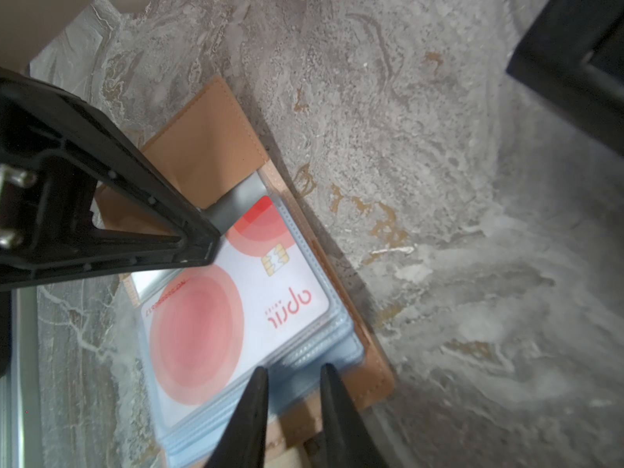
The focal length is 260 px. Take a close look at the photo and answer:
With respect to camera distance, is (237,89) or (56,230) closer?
(56,230)

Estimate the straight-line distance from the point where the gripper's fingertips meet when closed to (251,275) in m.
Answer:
0.039

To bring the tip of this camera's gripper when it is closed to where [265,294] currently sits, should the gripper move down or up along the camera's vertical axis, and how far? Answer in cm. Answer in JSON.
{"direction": "up", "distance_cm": 2.7}

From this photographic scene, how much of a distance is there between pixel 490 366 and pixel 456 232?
41 mm

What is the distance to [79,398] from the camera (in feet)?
0.468

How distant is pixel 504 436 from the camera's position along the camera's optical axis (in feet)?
0.267

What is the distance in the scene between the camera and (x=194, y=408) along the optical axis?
102 mm

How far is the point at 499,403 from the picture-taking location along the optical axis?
8.3cm

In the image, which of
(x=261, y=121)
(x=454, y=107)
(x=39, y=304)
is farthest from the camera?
(x=39, y=304)

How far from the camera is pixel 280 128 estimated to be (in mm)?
135

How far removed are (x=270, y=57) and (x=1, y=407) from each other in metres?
0.281

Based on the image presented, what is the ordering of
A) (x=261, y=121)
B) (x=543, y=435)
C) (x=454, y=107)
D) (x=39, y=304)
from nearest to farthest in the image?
(x=543, y=435) < (x=454, y=107) < (x=261, y=121) < (x=39, y=304)

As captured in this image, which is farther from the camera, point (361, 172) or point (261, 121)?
point (261, 121)

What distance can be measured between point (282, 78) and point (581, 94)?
122 millimetres

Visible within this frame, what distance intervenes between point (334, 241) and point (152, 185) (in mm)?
75

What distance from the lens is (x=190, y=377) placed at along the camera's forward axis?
10.5 cm

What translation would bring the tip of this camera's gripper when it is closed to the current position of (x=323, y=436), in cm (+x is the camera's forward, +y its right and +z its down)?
(0.1, 1.1, 1.9)

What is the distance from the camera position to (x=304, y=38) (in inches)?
5.67

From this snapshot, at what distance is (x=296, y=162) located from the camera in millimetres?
127

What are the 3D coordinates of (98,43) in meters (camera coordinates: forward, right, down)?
(0.236, -0.206, -0.173)

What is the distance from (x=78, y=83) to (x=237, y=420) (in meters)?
0.318

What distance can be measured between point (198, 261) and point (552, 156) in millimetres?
138

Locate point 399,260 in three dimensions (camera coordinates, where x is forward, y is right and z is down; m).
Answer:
(0.102, 0.033, 0.009)

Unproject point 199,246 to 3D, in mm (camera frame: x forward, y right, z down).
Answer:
(112, -50, 5)

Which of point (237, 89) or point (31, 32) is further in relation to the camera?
point (237, 89)

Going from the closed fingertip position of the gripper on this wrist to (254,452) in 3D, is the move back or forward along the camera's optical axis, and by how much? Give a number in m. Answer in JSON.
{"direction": "back", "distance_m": 0.031}

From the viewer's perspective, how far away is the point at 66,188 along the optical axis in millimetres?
91
